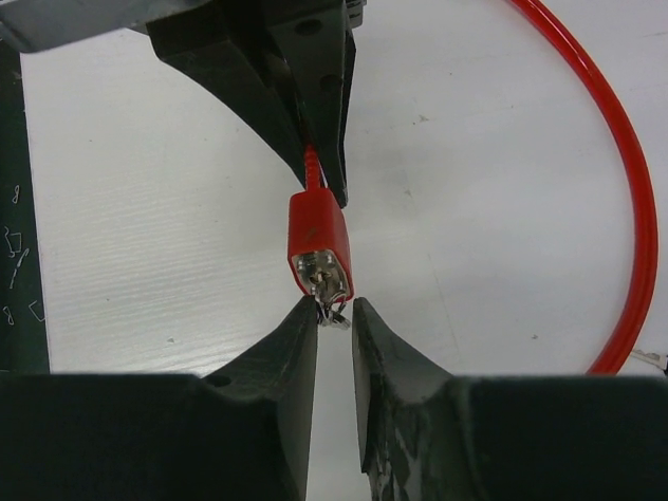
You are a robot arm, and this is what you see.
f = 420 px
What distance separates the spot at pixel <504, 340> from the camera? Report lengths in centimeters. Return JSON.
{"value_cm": 26.9}
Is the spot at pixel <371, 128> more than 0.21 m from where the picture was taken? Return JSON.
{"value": true}
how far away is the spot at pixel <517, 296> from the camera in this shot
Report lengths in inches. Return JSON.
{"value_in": 11.0}
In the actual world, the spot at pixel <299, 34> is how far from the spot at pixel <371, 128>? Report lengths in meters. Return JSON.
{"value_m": 0.189}
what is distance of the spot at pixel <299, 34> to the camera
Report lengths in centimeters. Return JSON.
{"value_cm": 11.5}
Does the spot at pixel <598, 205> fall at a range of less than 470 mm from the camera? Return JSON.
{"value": true}
